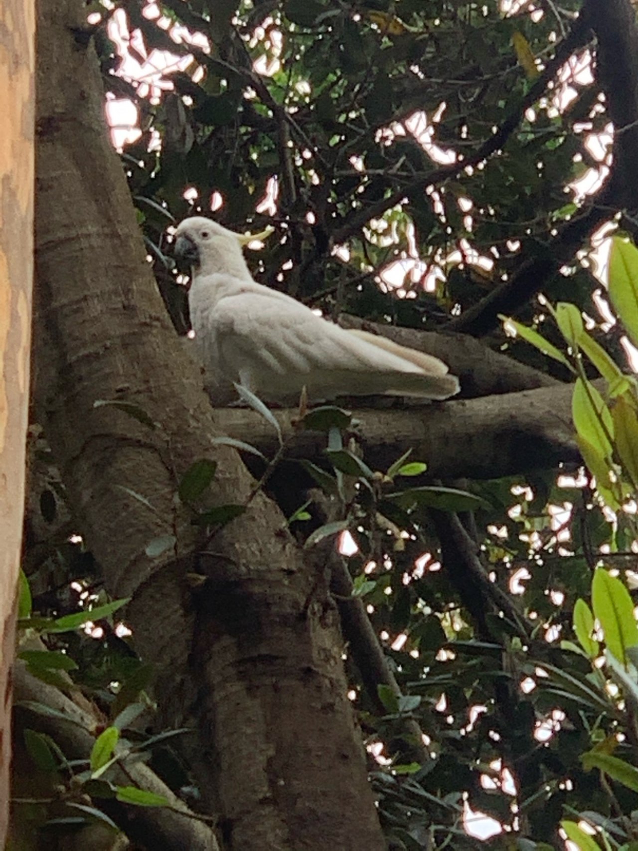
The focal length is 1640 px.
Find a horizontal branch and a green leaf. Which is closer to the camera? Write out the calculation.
Horizontal branch: at (438, 435), depth ≈ 232.3 cm
Green leaf: at (437, 499), depth ≈ 185.3 cm
Compare the depths: 185.3 < 232.3
Closer: green leaf
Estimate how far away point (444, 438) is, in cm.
232.3
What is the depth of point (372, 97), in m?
2.55
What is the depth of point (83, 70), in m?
2.17
